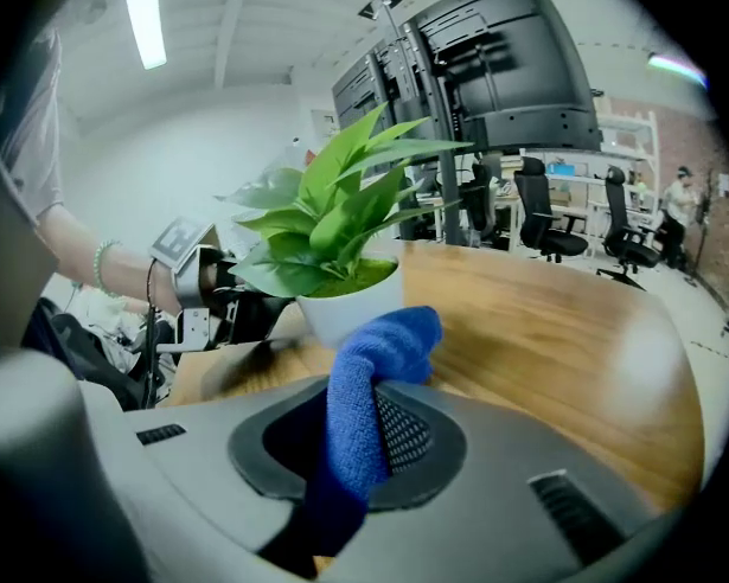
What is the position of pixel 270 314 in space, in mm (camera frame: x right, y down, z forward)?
(-117, 29, 206)

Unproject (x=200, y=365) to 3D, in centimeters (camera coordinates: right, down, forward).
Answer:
(-24.1, 11.1, 19.6)

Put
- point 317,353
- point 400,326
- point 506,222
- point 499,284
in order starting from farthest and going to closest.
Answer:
point 506,222 → point 499,284 → point 317,353 → point 400,326

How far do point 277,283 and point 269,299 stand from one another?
8.3cm

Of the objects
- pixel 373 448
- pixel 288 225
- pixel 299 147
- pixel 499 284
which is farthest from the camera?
pixel 299 147

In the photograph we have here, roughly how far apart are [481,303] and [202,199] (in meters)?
2.303

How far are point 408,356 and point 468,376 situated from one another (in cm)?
7.1

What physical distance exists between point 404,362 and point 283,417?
7.6 centimetres

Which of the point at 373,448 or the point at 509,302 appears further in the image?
the point at 509,302

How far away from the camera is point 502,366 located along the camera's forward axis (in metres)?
0.130

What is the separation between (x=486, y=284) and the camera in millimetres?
243

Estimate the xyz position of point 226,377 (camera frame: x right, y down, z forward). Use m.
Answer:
(-0.169, 0.107, 0.175)

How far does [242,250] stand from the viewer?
94.2 cm

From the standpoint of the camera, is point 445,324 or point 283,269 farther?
point 445,324

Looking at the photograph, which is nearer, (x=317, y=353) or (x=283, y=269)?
(x=283, y=269)

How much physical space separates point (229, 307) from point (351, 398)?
0.191m

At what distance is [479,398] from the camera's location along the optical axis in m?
0.113

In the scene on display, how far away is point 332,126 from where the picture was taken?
176.0cm

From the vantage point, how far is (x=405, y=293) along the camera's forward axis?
0.883ft

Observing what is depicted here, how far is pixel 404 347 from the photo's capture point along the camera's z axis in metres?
0.109

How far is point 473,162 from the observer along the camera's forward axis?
110.7 cm

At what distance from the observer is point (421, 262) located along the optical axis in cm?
36.8

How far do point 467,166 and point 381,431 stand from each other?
1.707 meters
